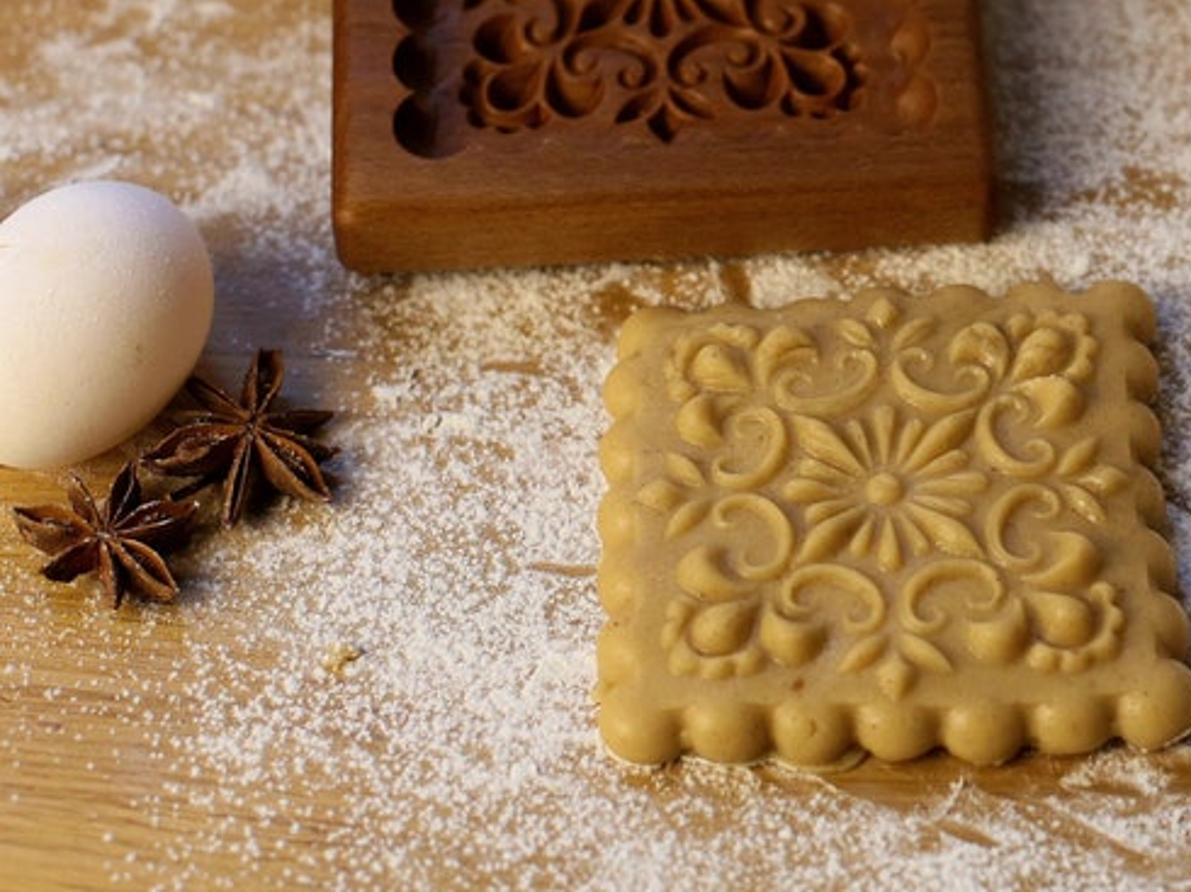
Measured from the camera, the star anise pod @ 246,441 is 55.9cm away.
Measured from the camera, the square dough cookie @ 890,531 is 53.6cm away.
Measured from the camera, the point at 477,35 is 60.1cm away.
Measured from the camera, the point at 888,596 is 53.1cm away.
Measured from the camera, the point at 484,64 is 59.5cm away.
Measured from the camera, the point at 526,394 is 57.6cm away.
